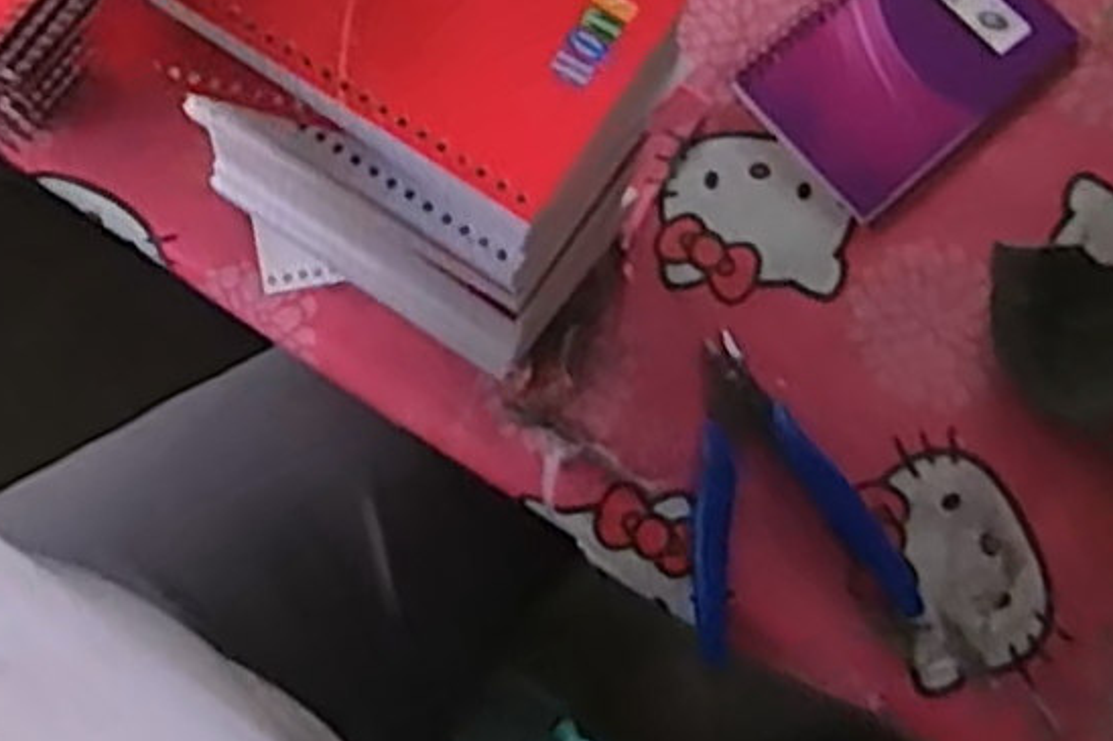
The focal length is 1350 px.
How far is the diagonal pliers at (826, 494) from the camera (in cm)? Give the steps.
Edges: (723, 331), (723, 657)
Actual size parallel to the image plane ≈ 12.6 cm
Apparent size = 657 − 331 = 326 px
Distance from the camera = focal length × actual size ÷ apparent size = 1350 × 12.6 ÷ 326 = 52.2 cm
